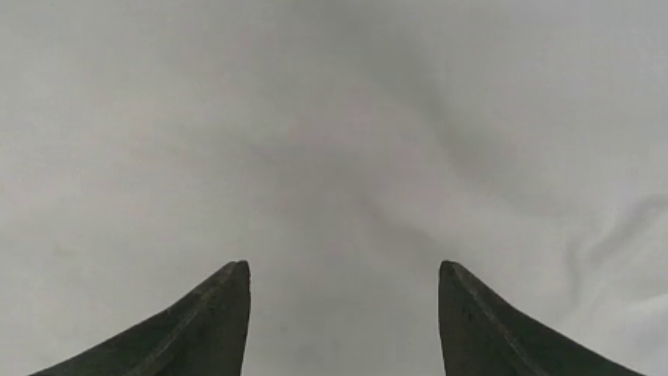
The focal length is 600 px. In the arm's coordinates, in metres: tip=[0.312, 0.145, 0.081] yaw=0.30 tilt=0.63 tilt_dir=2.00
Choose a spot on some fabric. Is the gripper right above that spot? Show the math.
Fabric: pixel (342, 61)
Spot straight below the gripper: (361, 208)
Offset right in the image ≈ -0.006 m
Offset up in the image ≈ 0.050 m
Image right, in the arm's axes = (cos(yaw), sin(yaw)) = (cos(0.30), sin(0.30)) = (0.955, 0.296)
Image up, in the arm's axes = (-sin(yaw), cos(yaw)) = (-0.296, 0.955)
Move = offset right · image right + offset up · image up = -0.006 · (0.955, 0.296) + 0.050 · (-0.296, 0.955) = (-0.021, 0.046) m
New position = tip + move = (0.312, 0.145) + (-0.021, 0.046) = (0.291, 0.191) m
Distance to move = √((-0.021)² + 0.046²) = 0.051 m
Lined up (within 0.02 m)? 0.051 ≥ 0.02, so no
